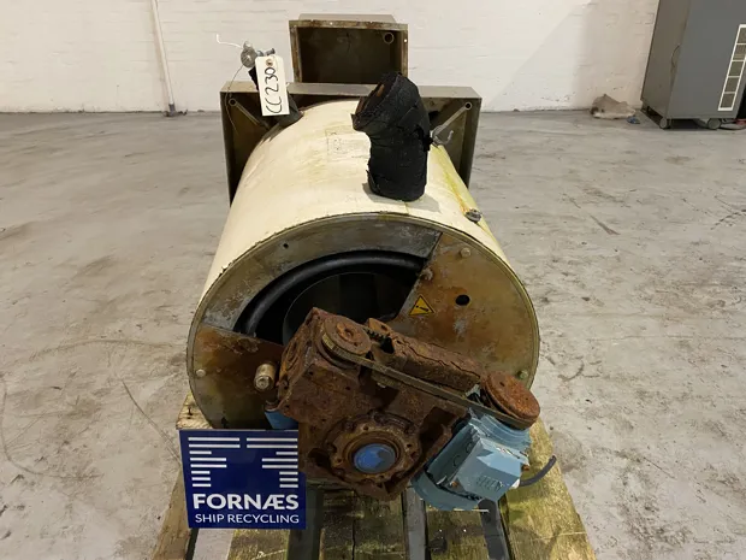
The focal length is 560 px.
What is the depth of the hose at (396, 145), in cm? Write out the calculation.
Edge pixels: (382, 78), (415, 200)
Real size: about 19.0 cm
Size in pixels = sqrt((415 - 382)^2 + (200 - 78)^2) = 126 px
Depth = focal length * real size / size in pixels = 560 * 19.0 / 126 = 84.4 cm
